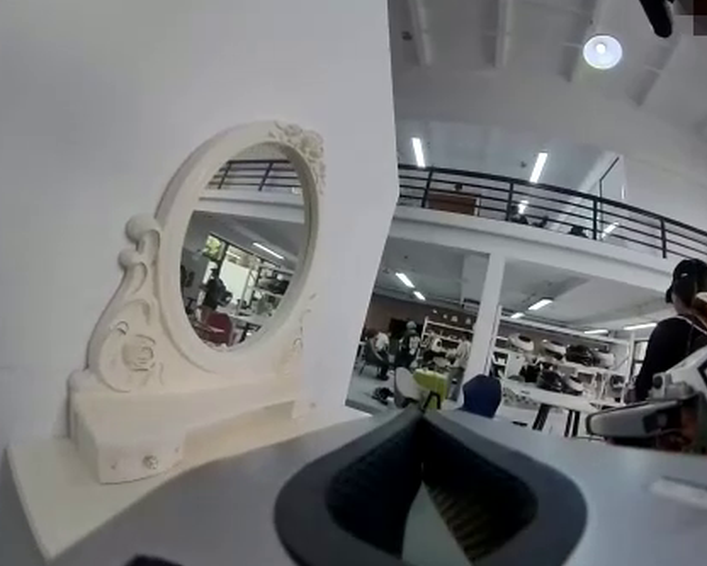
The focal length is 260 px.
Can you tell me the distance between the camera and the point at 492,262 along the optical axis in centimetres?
292.9

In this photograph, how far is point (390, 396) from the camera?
170.51 inches

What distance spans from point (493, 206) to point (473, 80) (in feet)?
8.91

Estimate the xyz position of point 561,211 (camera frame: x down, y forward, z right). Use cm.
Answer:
(-106.3, 283.5, 291.6)

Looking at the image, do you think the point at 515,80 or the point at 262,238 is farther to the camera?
the point at 515,80

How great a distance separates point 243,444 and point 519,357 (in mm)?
3270

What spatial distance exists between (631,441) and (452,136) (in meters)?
6.09

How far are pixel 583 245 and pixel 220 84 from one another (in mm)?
3719

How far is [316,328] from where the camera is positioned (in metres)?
1.06

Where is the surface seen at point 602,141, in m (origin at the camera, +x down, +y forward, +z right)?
(-2.606, 2.863, 4.235)

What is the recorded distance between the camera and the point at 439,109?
13.506 feet

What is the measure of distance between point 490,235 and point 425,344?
127.73 inches

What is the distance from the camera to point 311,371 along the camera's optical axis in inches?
42.39

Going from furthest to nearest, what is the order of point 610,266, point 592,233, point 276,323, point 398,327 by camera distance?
point 398,327 > point 592,233 > point 610,266 > point 276,323

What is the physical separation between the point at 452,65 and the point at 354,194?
4899 millimetres

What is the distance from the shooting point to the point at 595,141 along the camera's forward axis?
293.3 cm

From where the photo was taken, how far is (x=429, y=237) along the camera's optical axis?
334.4cm

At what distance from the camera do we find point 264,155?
0.65m

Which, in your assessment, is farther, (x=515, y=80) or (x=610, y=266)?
(x=515, y=80)

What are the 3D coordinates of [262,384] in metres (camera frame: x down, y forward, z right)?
(0.316, 0.785, -0.293)

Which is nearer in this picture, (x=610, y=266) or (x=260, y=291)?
(x=260, y=291)

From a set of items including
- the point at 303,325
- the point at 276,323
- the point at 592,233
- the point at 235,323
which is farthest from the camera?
the point at 592,233

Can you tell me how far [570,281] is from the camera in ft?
10.41
